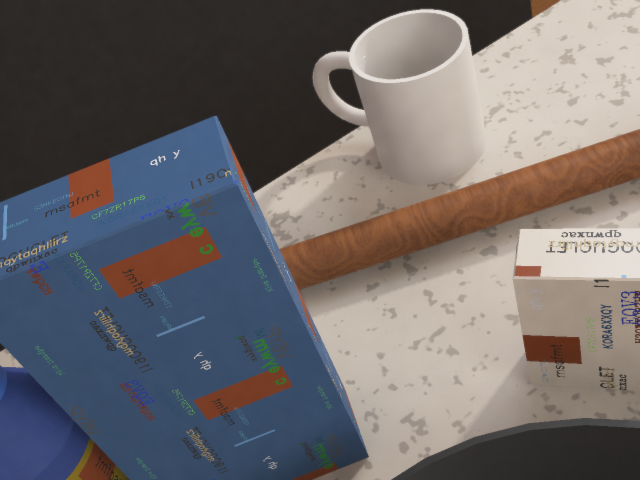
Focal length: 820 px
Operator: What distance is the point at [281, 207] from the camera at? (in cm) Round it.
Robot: 50 cm
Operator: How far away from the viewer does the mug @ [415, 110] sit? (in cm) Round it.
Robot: 44 cm
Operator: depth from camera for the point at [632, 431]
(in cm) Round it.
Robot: 30 cm
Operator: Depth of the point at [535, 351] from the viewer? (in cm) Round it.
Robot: 35 cm
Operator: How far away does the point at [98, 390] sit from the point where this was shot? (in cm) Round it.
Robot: 30 cm
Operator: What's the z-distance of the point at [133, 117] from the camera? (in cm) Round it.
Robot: 76 cm
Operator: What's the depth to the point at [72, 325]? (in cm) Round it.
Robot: 27 cm
